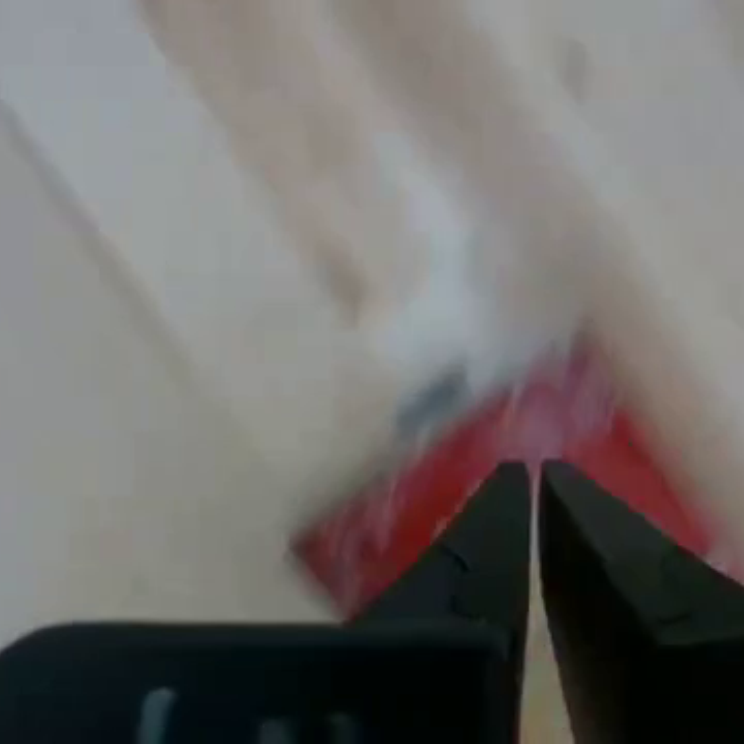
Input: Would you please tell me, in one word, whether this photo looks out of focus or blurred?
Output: Yes
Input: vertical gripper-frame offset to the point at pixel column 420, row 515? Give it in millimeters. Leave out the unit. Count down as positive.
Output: 43
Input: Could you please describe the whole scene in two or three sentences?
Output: A blurry red object with paler, shiny-looking patches lies on a light, wood-like surface, with a whitish area and a small dark grey patch beside it. The black fingers of a gripper reach in from the bottom of the view, partly covering the object.
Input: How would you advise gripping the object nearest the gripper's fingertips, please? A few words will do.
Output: Close slowly and grip gently.
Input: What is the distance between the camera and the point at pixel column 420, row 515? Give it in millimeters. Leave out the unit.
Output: 180
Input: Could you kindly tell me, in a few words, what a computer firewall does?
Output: Filters network traffic
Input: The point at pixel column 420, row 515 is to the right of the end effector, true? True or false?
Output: False.
